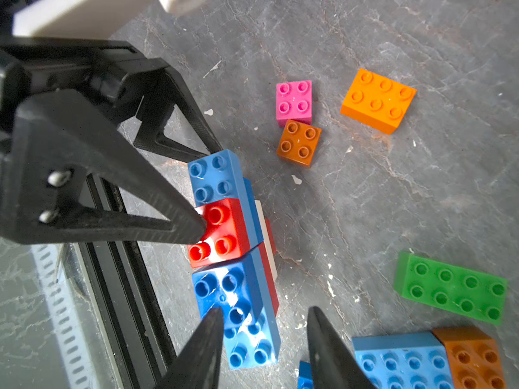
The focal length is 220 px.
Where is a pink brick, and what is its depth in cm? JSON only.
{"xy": [294, 93], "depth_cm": 19.5}
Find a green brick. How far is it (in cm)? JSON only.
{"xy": [463, 290], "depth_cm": 15.9}
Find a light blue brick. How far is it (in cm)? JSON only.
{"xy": [251, 342], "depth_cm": 13.0}
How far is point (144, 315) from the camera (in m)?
0.24
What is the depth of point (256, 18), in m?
0.23
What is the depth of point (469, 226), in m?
0.18
